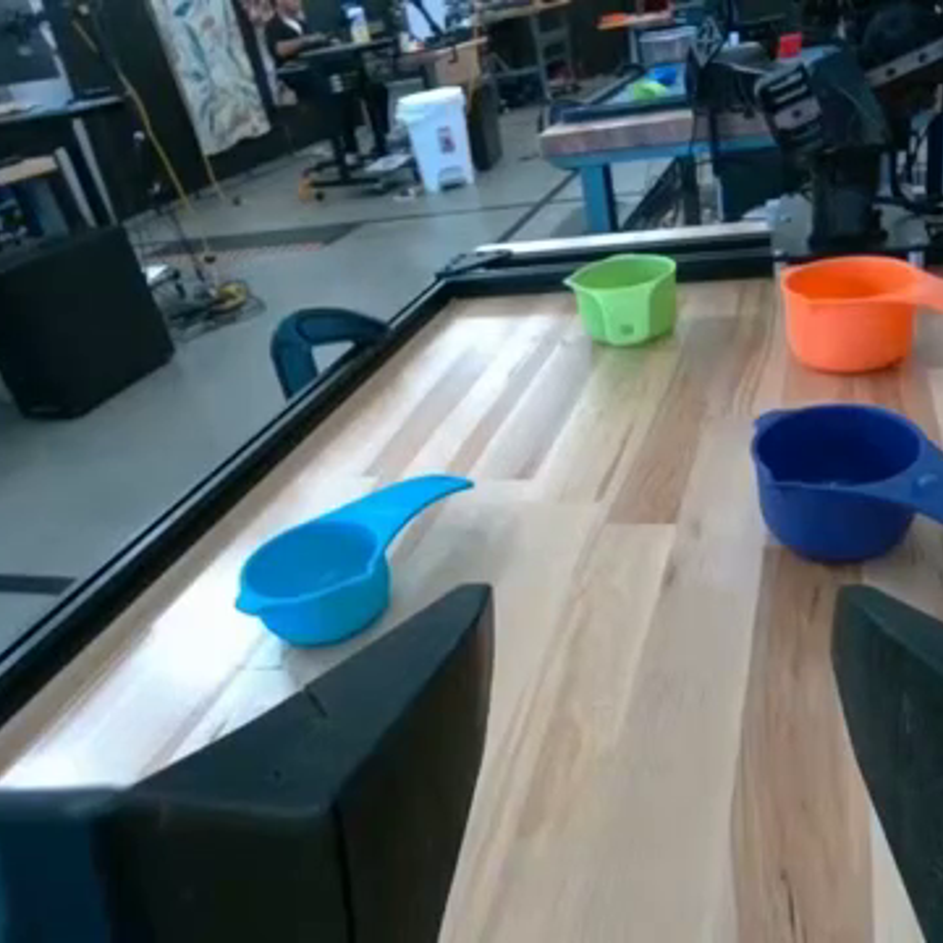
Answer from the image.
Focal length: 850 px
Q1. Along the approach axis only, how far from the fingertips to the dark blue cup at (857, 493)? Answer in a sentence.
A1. Along where the gripper points, the separation between its tips and the dark blue cup at (857, 493) is 230 mm.

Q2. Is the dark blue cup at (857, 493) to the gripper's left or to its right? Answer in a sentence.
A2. To center on the dark blue cup at (857, 493), the arm must translate right.

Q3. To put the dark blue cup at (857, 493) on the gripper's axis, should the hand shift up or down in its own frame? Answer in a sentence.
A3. For pointing at the dark blue cup at (857, 493), the required vertical shift in the gripper frame is down.

